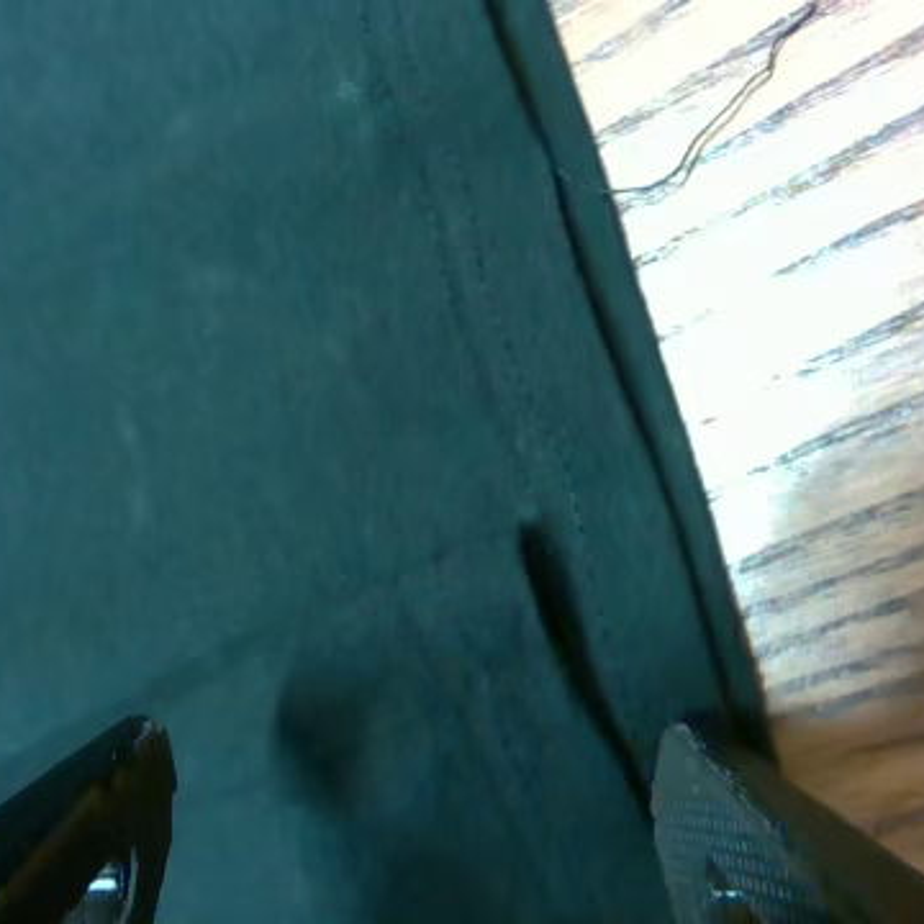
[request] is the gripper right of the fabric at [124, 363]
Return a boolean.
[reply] True
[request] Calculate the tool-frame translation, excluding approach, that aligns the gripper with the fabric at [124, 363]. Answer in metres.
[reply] 0.052 to the left and 0.025 up
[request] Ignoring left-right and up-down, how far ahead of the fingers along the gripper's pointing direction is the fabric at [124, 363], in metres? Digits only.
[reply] 0.071
